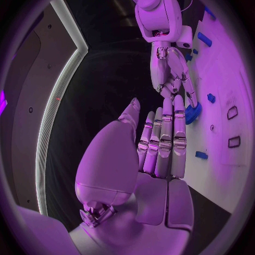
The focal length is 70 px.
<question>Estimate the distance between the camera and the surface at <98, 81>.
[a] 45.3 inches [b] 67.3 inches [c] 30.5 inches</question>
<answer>[c]</answer>
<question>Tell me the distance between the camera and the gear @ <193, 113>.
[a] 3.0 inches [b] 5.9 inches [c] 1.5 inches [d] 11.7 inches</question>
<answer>[b]</answer>
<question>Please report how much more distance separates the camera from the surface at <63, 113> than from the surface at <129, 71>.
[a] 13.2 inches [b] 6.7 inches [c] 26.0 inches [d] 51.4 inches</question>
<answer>[b]</answer>
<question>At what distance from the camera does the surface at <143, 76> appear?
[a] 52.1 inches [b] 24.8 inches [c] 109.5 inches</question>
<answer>[b]</answer>
